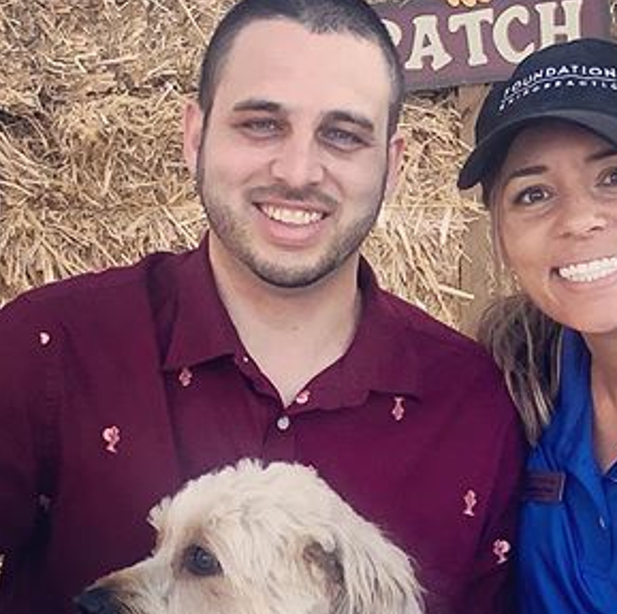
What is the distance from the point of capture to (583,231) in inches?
96.6

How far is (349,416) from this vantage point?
8.31 feet

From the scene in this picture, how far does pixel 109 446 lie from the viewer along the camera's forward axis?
8.09ft

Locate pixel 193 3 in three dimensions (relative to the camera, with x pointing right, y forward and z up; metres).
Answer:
(-0.28, 3.77, 0.75)

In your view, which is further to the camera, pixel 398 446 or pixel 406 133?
pixel 406 133

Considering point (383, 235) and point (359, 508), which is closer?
point (359, 508)

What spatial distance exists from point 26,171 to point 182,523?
1.75 m

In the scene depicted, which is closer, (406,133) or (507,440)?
(507,440)

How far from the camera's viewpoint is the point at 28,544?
2583mm

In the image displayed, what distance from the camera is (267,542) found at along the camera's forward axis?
7.17 feet

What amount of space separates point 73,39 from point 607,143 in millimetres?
1714

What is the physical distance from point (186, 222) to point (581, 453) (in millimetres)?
1595

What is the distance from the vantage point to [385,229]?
383 cm

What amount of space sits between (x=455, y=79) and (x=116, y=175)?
0.88 metres

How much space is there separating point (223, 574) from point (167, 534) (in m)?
0.15

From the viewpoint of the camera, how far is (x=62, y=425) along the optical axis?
8.09 ft

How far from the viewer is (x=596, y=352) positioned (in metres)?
2.56

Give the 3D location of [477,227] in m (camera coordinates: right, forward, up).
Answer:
(0.44, 3.89, 0.21)

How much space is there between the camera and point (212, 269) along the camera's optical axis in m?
2.69

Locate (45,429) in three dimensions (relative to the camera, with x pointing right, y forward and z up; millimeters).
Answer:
(-434, 2477, -203)

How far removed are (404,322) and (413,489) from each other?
1.06 ft
